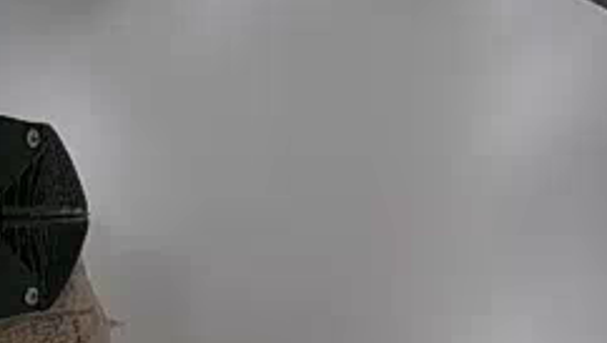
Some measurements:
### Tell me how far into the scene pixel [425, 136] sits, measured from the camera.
roughly 37 cm

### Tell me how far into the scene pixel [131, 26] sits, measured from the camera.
roughly 34 cm

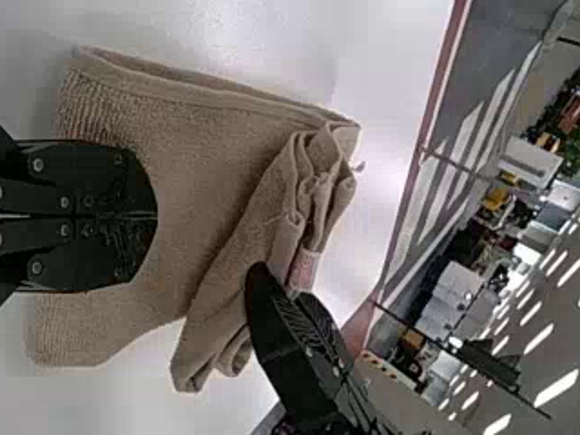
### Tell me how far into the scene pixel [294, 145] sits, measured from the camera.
roughly 24 cm

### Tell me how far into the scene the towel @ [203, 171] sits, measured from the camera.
roughly 23 cm

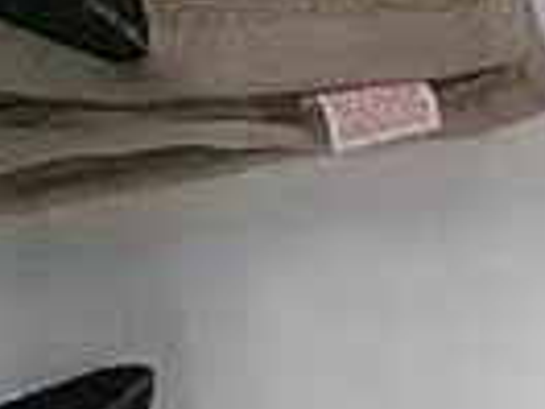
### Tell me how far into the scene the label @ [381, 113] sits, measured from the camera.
roughly 21 cm

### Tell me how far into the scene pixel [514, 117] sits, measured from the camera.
roughly 23 cm

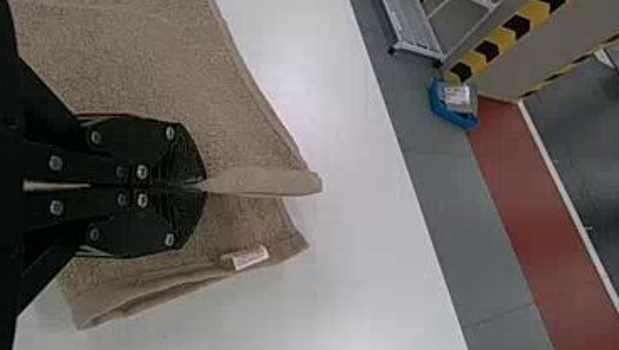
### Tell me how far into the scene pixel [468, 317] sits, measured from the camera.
roughly 149 cm

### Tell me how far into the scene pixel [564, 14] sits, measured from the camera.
roughly 186 cm

